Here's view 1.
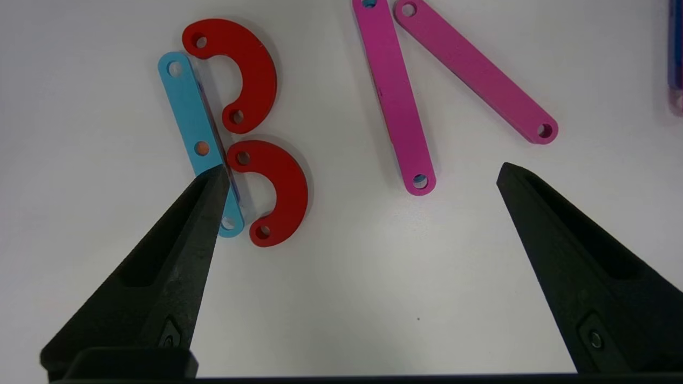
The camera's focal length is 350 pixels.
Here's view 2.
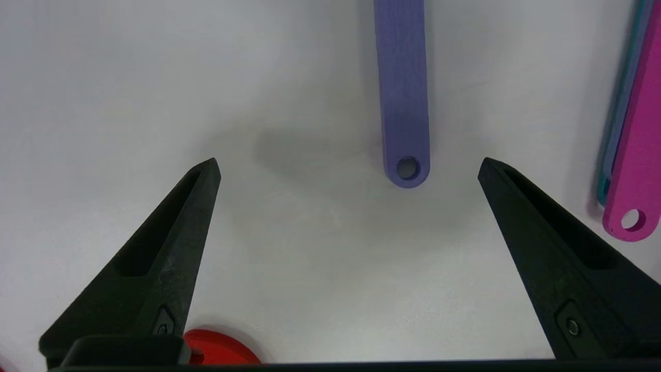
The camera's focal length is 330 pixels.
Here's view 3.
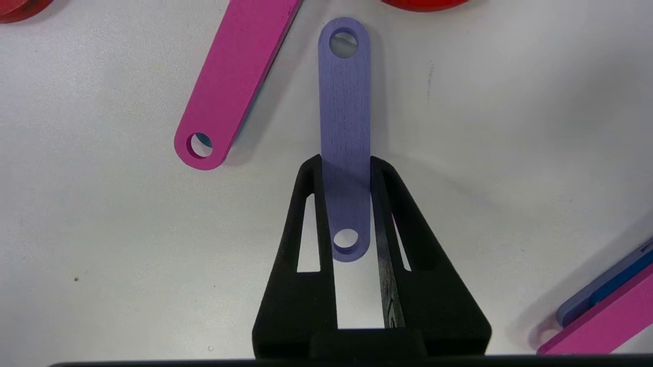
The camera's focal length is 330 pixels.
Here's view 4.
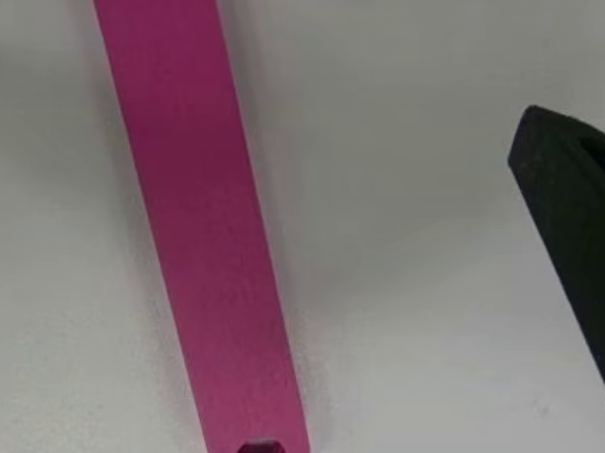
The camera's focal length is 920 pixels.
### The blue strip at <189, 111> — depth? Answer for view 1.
The depth is 21.3 cm.

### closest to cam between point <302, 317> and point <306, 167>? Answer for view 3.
Point <302, 317> is closest.

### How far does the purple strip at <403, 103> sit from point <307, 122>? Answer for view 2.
Roughly 4.0 cm.

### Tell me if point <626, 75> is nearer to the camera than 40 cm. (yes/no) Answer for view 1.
Yes

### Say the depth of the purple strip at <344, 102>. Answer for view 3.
Close to 10.9 cm.

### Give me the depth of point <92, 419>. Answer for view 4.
Somewhere near 16.3 cm.

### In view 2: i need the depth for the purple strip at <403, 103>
It's about 13.3 cm away.

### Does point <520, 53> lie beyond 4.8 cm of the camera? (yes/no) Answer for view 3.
Yes

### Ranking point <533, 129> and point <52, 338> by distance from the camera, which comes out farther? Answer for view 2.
Point <533, 129> sits farther back.

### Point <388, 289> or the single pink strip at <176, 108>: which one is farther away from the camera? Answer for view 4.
Point <388, 289>.

